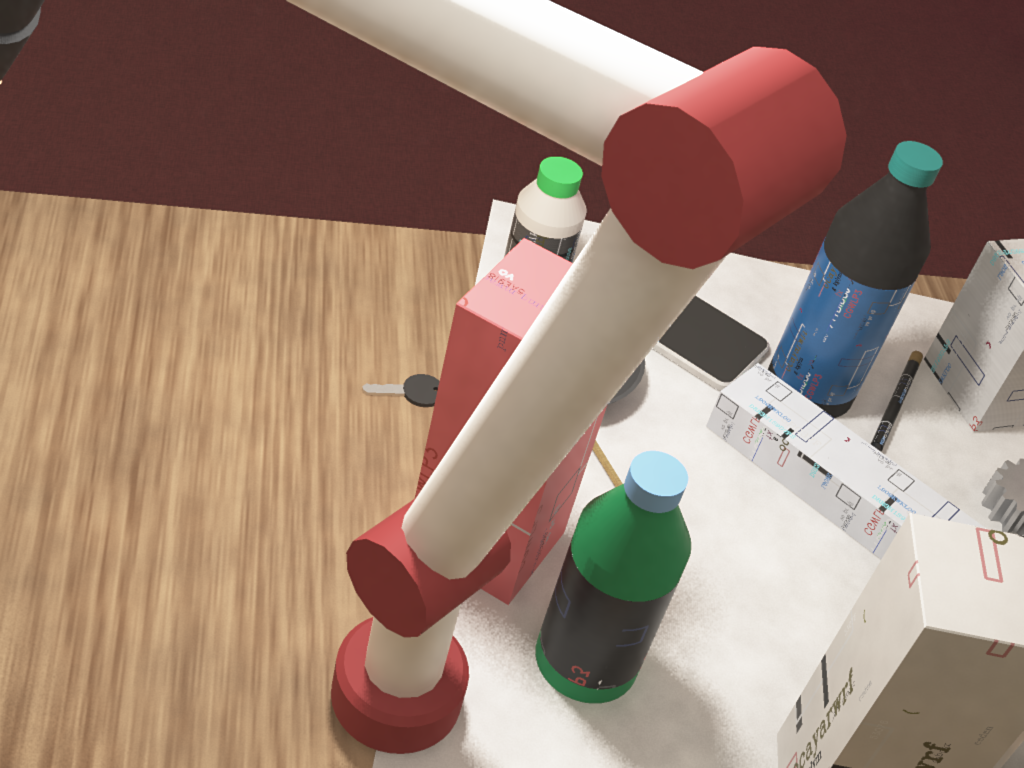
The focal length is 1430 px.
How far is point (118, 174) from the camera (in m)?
2.34
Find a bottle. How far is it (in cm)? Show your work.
Location: (616, 582)
Opposite edges: (566, 555), (671, 597)
Size in the image = sqrt((671 - 566)^2 + (597 - 555)^2) = 113 px
Physical size ≈ 5.9 cm
Distance = focal length * physical size / size in the image = 1430 * 5.9 / 113 = 74.7 cm
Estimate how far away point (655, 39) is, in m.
2.95
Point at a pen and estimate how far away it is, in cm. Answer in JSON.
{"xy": [896, 400], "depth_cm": 102.5}
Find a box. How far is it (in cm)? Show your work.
Location: (823, 460)
Opposite edges: (816, 509), (865, 441)
Size in the image = sqrt((865 - 816)^2 + (509 - 441)^2) = 84 px
Physical size ≈ 5.6 cm
Distance = focal length * physical size / size in the image = 1430 * 5.6 / 84 = 95.3 cm
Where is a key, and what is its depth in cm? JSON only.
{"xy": [411, 390], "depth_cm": 95.1}
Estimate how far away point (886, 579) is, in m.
0.69
